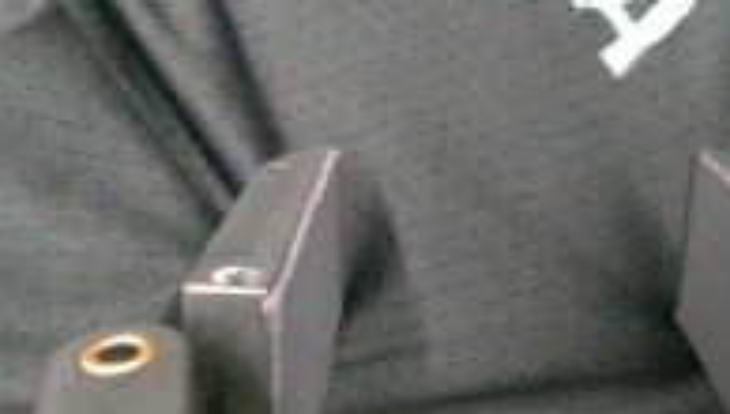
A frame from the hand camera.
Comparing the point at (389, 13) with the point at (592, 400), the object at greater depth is the point at (389, 13).
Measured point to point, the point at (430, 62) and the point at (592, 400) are 5.6 cm apart.
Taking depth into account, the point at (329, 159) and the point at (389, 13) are 4.1 cm apart.
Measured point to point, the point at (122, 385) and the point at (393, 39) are 7.5 cm apart.
